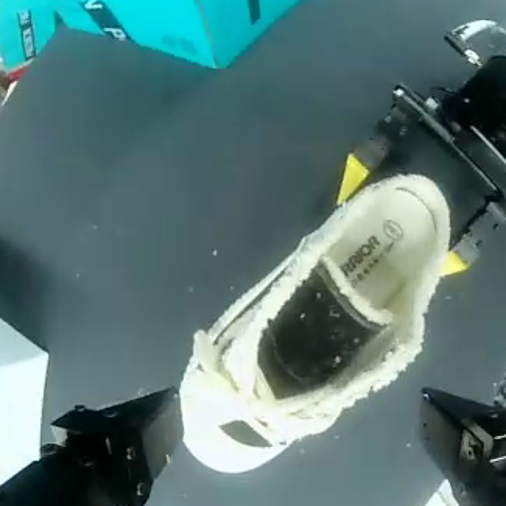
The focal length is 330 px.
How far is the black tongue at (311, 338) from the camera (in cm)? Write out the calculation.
Actual span ≈ 6.6 cm
Endpoints: (269, 385), (347, 300)
Apparent span = √((347 - 269)² + (385 - 300)²) = 115 px
Depth = focal length × actual span / apparent span = 330 × 6.6 / 115 = 18.9 cm
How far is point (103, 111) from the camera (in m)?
0.253
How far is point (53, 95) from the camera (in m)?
0.251
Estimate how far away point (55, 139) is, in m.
0.250
